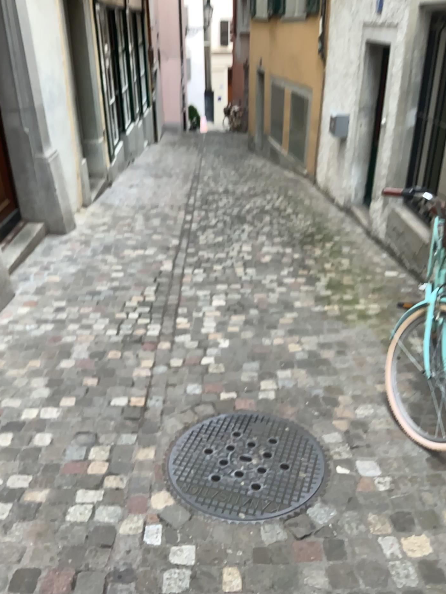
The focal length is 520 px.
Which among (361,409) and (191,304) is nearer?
(361,409)

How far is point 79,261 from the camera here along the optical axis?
188 inches

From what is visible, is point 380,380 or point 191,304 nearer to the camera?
point 380,380

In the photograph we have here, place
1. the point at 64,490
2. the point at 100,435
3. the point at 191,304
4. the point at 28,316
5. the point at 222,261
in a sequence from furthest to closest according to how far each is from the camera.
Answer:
the point at 222,261, the point at 191,304, the point at 28,316, the point at 100,435, the point at 64,490

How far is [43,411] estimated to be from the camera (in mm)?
2605

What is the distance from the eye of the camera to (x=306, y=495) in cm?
209

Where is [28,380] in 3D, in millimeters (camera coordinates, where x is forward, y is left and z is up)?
(2865, 1074, -464)

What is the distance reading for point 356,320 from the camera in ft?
11.7

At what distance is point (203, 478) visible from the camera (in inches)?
86.1

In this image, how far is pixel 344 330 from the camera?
3.44m

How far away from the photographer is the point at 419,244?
14.3ft

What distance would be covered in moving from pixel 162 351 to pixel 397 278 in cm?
216

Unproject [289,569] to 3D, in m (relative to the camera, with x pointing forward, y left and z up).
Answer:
(1.74, -0.22, -0.91)

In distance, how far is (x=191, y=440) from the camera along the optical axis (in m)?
2.42

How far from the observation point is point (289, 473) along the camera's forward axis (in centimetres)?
221

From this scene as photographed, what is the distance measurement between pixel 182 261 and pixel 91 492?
2895 millimetres

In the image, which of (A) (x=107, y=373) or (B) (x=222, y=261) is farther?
(B) (x=222, y=261)

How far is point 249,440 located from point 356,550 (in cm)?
73

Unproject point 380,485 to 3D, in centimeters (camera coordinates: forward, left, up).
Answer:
(211, -64, -77)

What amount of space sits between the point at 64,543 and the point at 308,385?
58.1 inches

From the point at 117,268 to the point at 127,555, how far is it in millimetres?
3047

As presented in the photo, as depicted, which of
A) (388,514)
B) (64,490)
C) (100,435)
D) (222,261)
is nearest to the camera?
(388,514)

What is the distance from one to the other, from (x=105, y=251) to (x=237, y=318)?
1.91 meters
